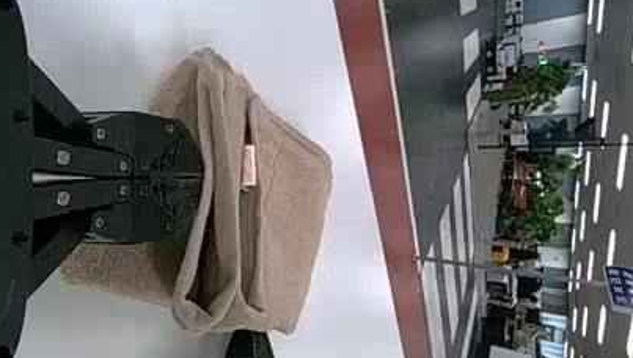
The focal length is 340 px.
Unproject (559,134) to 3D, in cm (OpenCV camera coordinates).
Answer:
(402.7, -74.1, 555.7)

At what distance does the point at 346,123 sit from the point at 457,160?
539.6cm

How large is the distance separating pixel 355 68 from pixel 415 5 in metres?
1.70

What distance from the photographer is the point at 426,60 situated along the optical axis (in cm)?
389.1

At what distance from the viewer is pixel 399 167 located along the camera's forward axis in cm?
326.9

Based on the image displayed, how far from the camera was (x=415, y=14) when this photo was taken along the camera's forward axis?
3.56m

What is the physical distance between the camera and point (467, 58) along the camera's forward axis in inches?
234.55

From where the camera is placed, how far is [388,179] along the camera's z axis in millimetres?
3059

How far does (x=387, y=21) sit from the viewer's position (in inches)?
114.04

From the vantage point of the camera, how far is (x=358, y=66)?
2.47 m

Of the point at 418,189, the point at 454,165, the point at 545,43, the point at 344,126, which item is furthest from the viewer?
the point at 545,43

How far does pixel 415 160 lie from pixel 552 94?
6046 mm

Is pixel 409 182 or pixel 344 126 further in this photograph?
pixel 409 182

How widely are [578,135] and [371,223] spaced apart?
6.40 metres

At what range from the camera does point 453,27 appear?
16.595 feet

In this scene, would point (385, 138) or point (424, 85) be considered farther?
point (424, 85)

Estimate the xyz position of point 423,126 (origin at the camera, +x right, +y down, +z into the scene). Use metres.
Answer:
(1.203, -0.592, 3.819)

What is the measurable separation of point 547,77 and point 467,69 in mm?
3046

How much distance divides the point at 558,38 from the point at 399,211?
11294mm

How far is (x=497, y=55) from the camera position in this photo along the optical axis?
804.9 centimetres

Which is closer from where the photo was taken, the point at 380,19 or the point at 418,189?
the point at 380,19

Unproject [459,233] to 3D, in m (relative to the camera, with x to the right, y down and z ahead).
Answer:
(2.331, 0.884, 5.525)

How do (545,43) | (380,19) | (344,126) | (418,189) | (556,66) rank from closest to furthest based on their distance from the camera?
(344,126), (380,19), (418,189), (556,66), (545,43)
